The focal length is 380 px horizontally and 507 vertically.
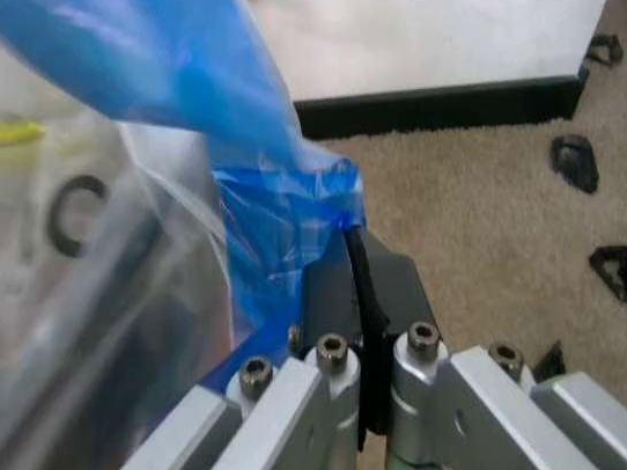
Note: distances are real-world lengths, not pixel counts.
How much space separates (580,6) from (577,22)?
15 millimetres

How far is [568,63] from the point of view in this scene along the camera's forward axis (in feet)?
1.554

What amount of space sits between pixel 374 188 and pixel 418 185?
5.5cm

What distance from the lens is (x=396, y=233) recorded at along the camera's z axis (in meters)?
0.444

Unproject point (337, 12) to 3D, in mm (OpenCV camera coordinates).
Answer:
(27, -191, 435)

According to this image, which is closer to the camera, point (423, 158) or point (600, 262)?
point (600, 262)

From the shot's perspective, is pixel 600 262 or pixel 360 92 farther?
pixel 360 92

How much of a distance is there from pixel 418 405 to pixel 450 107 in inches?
18.60

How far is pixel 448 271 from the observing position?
0.411 meters

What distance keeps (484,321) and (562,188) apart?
184 millimetres

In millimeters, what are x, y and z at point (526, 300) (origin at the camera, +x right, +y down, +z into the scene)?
(218, 50, 383)

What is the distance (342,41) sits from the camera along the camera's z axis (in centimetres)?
45.5

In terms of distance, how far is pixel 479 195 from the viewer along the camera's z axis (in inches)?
18.17

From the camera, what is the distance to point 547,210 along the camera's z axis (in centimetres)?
43.8

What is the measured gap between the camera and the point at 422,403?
8.5 centimetres

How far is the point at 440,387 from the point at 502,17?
459mm

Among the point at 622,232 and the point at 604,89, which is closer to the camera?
the point at 622,232

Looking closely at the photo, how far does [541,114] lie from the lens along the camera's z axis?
0.507 metres

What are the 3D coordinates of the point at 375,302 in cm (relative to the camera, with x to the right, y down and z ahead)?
(1.7, 1.4, 10.1)

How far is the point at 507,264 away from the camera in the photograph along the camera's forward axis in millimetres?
407

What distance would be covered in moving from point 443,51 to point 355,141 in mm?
138
